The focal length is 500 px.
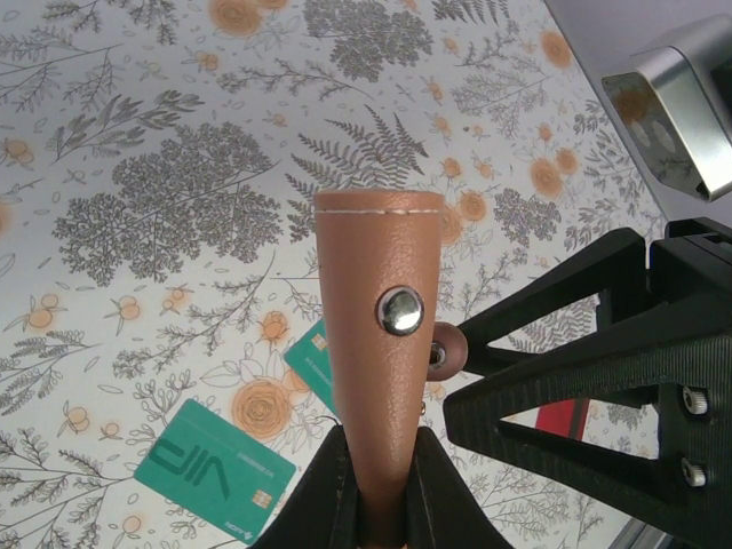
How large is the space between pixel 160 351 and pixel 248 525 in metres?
0.122

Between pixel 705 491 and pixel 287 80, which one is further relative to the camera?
pixel 287 80

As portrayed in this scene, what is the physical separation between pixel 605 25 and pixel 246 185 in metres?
0.509

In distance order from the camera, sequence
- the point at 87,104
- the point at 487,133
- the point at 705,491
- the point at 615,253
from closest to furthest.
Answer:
1. the point at 705,491
2. the point at 615,253
3. the point at 87,104
4. the point at 487,133

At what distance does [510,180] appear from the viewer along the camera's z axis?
1.567ft

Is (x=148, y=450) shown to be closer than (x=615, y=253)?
No

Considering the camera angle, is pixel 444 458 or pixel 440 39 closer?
pixel 444 458

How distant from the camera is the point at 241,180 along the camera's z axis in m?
0.361

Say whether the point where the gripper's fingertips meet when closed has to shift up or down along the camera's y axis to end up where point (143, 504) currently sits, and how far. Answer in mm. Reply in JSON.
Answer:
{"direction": "down", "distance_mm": 100}

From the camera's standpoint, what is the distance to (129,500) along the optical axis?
0.940 ft

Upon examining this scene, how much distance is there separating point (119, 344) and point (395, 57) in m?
0.335

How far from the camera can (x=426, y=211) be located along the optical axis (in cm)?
6.8

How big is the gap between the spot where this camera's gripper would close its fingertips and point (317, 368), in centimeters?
26.1

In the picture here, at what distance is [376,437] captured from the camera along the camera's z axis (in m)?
0.075

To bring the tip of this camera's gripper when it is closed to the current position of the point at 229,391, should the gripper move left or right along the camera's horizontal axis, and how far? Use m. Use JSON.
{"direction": "left", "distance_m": 0.092}

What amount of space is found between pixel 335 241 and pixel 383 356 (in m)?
0.017

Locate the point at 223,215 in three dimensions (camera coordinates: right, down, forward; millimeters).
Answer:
(-100, -41, 350)

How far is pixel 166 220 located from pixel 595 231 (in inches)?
16.31

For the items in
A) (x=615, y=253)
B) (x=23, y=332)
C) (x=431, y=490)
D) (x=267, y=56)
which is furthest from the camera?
(x=267, y=56)

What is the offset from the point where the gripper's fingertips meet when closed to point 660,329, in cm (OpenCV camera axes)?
(6.9, -2.1, 2.4)

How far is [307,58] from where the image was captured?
1.348 ft

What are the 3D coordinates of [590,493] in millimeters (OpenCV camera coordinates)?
(63, 61, 136)

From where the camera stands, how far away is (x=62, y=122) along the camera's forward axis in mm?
319

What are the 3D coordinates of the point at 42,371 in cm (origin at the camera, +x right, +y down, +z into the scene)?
(-18.5, 5.5, 28.4)

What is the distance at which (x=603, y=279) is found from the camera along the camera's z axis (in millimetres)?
171

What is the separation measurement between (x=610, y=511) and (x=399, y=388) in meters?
0.462

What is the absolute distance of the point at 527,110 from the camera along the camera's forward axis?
1.683 ft
